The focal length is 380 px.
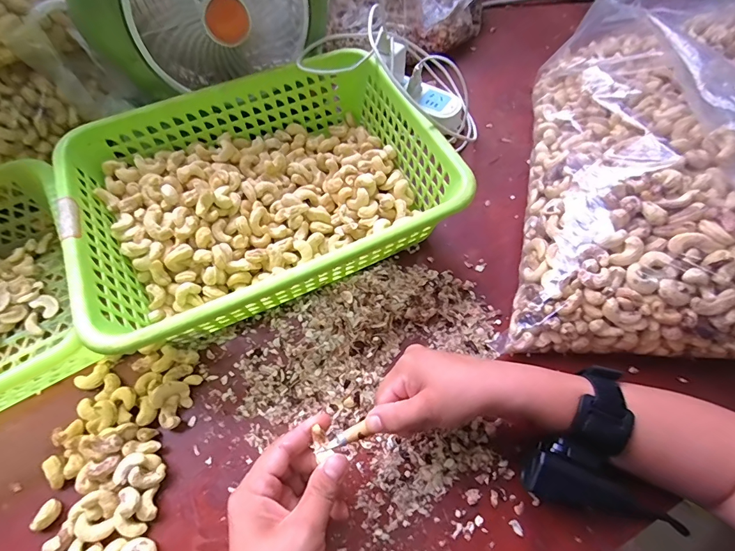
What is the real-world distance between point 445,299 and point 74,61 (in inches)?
19.01

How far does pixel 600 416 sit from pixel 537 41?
61.0cm

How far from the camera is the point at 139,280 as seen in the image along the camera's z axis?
1.243 ft

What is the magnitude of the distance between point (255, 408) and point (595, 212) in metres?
0.35

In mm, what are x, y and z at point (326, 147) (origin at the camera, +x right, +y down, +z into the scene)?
(-51, -157, 471)

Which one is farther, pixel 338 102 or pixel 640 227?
pixel 338 102

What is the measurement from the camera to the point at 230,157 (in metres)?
0.44

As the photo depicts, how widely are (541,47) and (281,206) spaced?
1.676 ft

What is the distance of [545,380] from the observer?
0.941 feet

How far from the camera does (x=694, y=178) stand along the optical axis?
0.32 meters

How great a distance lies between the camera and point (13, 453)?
1.101 ft

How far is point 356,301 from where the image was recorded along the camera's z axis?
1.253 ft

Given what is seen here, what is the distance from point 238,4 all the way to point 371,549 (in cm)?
51.7

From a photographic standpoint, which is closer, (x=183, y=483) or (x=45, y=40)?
(x=183, y=483)

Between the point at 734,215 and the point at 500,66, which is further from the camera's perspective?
the point at 500,66

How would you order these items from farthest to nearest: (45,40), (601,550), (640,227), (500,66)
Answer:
(500,66) → (45,40) → (640,227) → (601,550)

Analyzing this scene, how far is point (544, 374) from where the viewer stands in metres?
0.29

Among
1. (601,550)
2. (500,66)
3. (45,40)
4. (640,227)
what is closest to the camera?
(601,550)

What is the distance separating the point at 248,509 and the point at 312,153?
1.250ft

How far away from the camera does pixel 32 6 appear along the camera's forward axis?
1.208 ft

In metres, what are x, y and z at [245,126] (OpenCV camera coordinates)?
(-0.146, -0.177, 0.457)

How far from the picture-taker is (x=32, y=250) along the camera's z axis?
41.8 centimetres

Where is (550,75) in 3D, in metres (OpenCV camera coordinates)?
(0.237, -0.259, 0.495)
